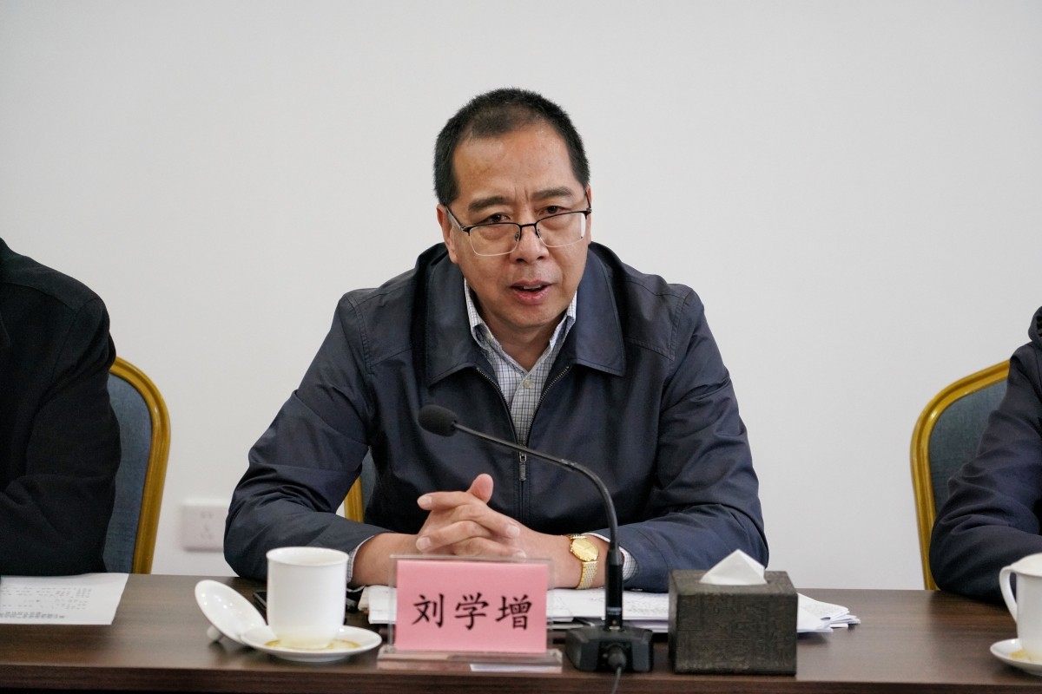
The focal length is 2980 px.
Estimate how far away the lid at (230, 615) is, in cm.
302.7
